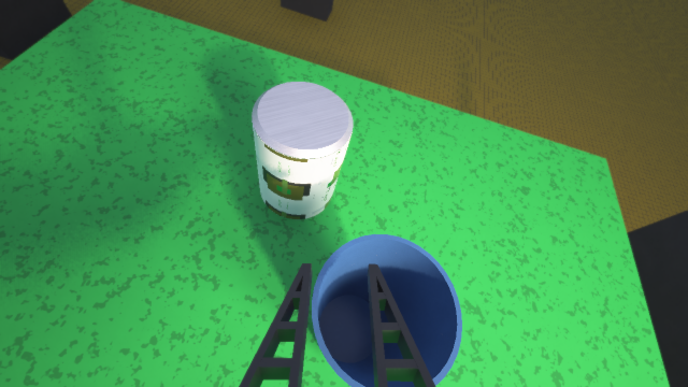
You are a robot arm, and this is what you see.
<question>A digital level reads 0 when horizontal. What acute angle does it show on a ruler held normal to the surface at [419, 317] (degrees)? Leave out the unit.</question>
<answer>7</answer>
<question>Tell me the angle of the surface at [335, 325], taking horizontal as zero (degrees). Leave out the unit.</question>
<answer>0</answer>
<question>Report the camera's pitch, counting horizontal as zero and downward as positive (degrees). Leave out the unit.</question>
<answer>59</answer>
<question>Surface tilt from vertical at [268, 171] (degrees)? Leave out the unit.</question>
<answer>0</answer>
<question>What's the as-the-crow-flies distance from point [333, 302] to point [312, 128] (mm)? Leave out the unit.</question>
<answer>149</answer>
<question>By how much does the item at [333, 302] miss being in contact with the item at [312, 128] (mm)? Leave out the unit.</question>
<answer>64</answer>
